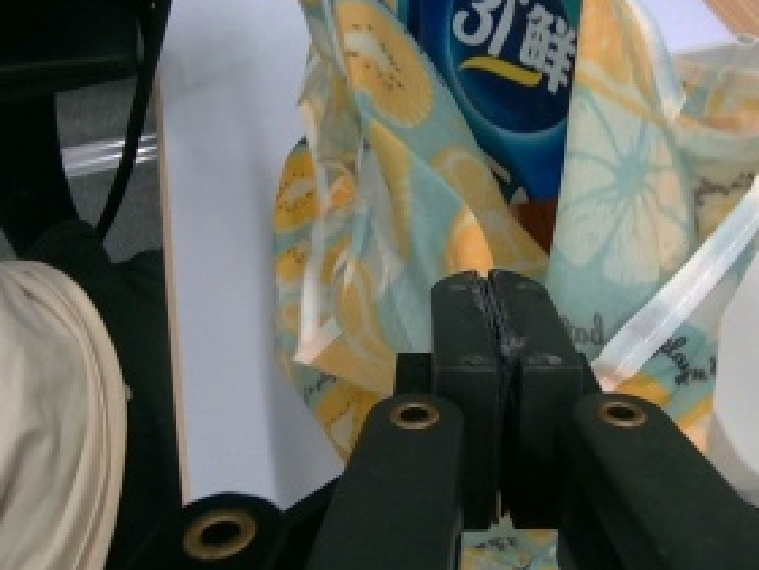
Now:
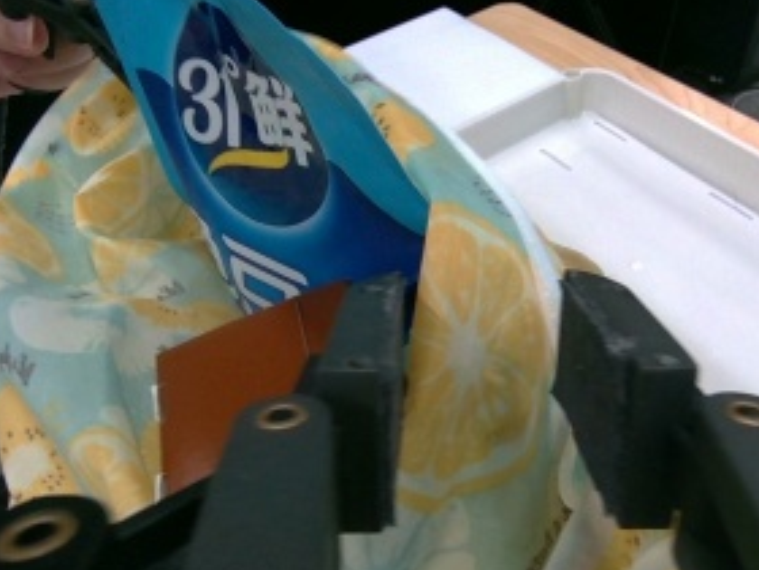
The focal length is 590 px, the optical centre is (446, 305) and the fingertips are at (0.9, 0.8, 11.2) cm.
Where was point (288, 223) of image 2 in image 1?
[515, 130]
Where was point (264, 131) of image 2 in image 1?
[526, 52]
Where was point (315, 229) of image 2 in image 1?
[540, 141]
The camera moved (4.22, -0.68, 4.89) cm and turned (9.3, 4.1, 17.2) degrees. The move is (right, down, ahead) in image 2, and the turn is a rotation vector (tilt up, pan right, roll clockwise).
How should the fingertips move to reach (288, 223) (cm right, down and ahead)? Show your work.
Same point in image 1: (515, 130)
Lens distortion: small
Without the rotation = (515, 130) rotated by (-9.3, -4.1, -17.2) degrees = (433, 224)
Shift in x = 433 - 288 = 145 px
Pixels from centre = 433 - 446 = -13 px
Depth = (focal length * move right - pixels from centre * move ahead) / shift = (590 * 4.22 - (-13) * 4.89) / 145 = (2489.8 - (-63.57)) / 145 = 2553.37 / 145 = 17.6 cm
Right of the camera = (x - centre x) * depth / focal length = (288 - 446) * 17.6 / 590 = -4.7 cm
Down from the camera = (y - centre y) * depth / focal length = (223 - 305) * 17.6 / 590 = -2.4 cm
From the fingertips = (right, down, depth) - fingertips = (-4.7, -2.4, 17.6) - (0.9, 0.8, 11.2) = (-5.6, -3.2, 6.4) cm
Between the fingers? no
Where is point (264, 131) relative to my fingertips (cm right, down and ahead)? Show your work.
Same point in image 1: (526, 52)
Lens distortion: small
Without the rotation = (526, 52) rotated by (-9.3, -4.1, -17.2) degrees = (421, 153)
Shift in x = 421 - 264 = 157 px
Pixels from centre = 421 - 446 = -25 px
Depth = (focal length * move right - pixels from centre * move ahead) / shift = (590 * 4.22 - (-25) * 4.89) / 157 = (2489.8 - (-122.25)) / 157 = 2612.05 / 157 = 16.6 cm
Right of the camera = (x - centre x) * depth / focal length = (264 - 446) * 16.6 / 590 = -5.1 cm
Down from the camera = (y - centre y) * depth / focal length = (131 - 305) * 16.6 / 590 = -4.9 cm
From the fingertips = (right, down, depth) - fingertips = (-5.1, -4.9, 16.6) - (0.9, 0.8, 11.2) = (-6.0, -5.7, 5.4) cm
Between the fingers? no
